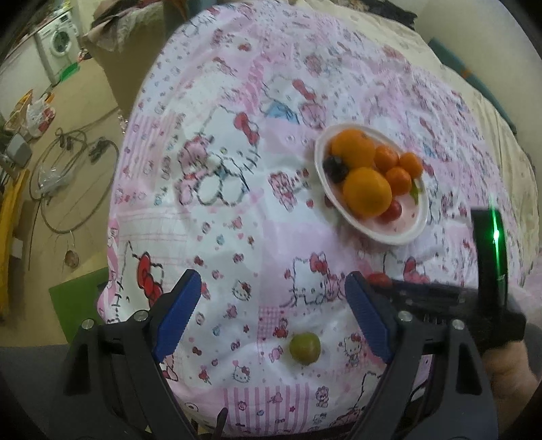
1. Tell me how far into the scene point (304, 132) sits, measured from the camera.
Somewhere near 0.273 metres.
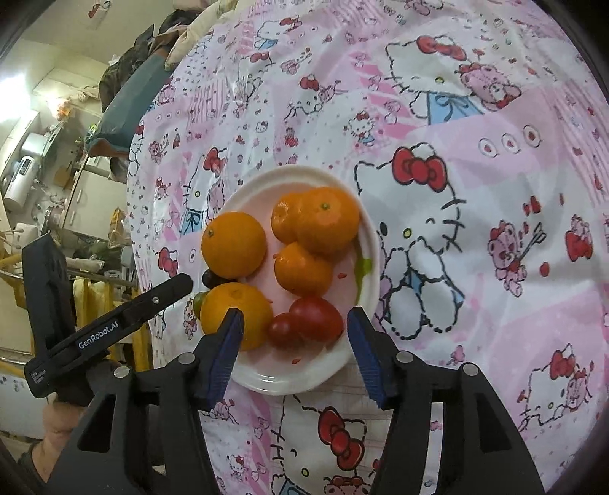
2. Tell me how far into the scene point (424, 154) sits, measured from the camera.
Somewhere near 0.138 metres.
